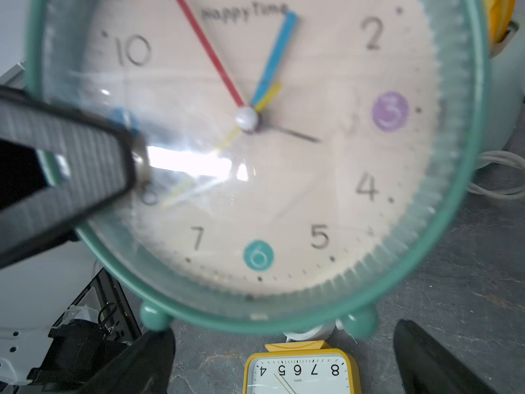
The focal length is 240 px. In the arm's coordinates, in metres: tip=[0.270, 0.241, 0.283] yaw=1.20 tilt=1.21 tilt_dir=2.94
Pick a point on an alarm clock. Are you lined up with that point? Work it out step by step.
Alarm clock: at (303, 376)
Spot straight below the gripper: (285, 333)
Error right in the picture ≈ -0.086 m (measured parallel to the ground, though from here the point appears right of the landing spot)
Error up in the picture ≈ 0.013 m (measured parallel to the ground, though from here the point appears below the landing spot)
Picture right, in the arm's axes = (cos(yaw), sin(yaw)) = (cos(1.20), sin(1.20)) = (0.362, 0.932)
Picture up, in the arm's axes = (-sin(yaw), cos(yaw)) = (-0.932, 0.362)
Move = error right × picture right + error up × picture up = -0.086 × (0.362, 0.932) + 0.013 × (-0.932, 0.362) = (-0.043, -0.075) m
New position = tip + move = (0.270, 0.241) + (-0.043, -0.075) = (0.227, 0.166) m
Distance to move = √((-0.043)² + (-0.075)²) = 0.086 m
Lined up (within 0.02 m)? 0.086 ≥ 0.02, so no
